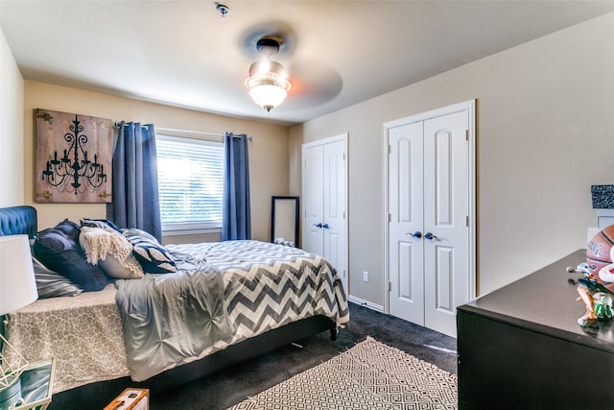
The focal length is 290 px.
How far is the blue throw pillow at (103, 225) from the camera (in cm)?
240.4
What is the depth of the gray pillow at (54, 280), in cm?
167.4
